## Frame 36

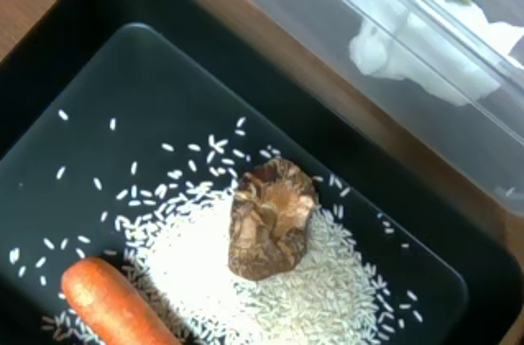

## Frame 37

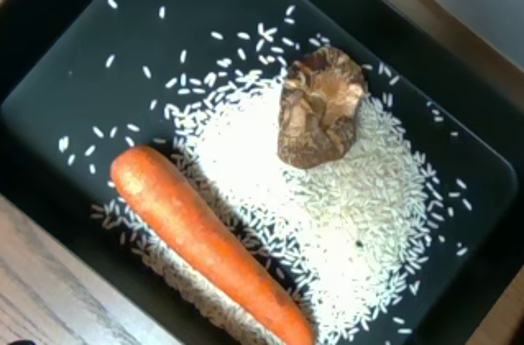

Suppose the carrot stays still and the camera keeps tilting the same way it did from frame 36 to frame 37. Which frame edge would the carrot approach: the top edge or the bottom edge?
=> the top edge
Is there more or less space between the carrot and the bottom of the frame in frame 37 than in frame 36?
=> more
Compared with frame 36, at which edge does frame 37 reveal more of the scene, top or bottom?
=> bottom
